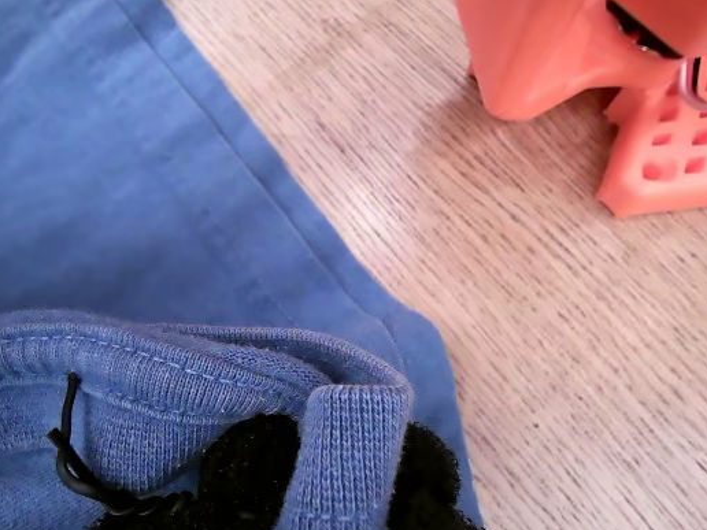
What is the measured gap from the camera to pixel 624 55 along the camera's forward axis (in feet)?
0.381

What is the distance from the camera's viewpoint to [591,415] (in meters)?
0.120

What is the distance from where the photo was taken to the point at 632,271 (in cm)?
13.2

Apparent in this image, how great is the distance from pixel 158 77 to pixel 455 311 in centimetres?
12.4

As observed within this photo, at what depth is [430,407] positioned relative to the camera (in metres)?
0.119

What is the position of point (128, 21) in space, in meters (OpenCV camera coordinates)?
(-0.079, -0.086, 0.169)

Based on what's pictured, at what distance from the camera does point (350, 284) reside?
13.3 centimetres

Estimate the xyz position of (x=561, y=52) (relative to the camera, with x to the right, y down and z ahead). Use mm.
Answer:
(46, -47, 108)

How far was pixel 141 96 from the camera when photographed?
15.8cm

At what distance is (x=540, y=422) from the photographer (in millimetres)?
120

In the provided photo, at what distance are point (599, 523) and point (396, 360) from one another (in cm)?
6.1

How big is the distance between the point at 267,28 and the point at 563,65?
0.101m

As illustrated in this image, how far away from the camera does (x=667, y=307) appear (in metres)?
0.128

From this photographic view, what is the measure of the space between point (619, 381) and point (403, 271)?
62 millimetres

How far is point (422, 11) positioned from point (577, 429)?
0.139 m

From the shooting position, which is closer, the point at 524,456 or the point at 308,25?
the point at 524,456

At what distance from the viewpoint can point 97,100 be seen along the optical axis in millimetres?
159

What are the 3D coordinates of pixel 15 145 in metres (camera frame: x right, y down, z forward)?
(-0.110, -0.039, 0.155)

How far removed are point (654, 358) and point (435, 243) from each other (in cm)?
6.3
